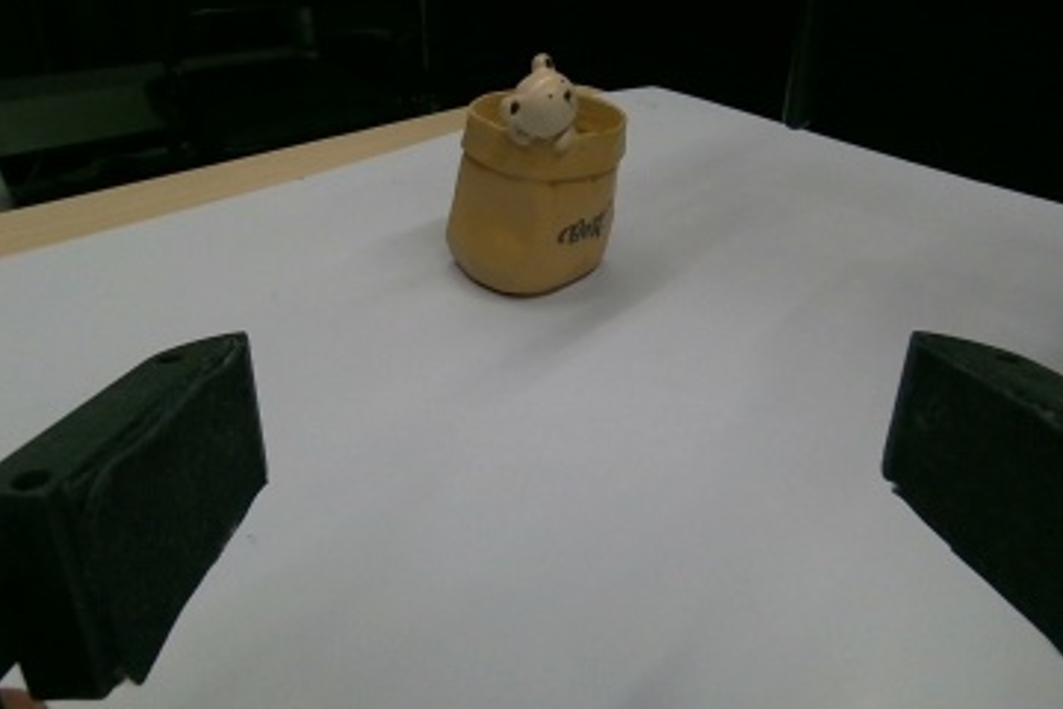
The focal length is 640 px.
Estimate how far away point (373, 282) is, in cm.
31.0
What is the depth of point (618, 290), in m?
0.323
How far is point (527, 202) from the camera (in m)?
0.281
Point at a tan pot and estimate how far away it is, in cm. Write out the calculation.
Position in the image: (538, 199)
Opposite edges: (517, 293), (556, 72)
Size in pixels = sqrt((556 - 517)^2 + (293 - 72)^2) = 224 px
True size ≈ 9.8 cm
Depth = focal length * true size / size in pixels = 640 * 9.8 / 224 = 28.0 cm
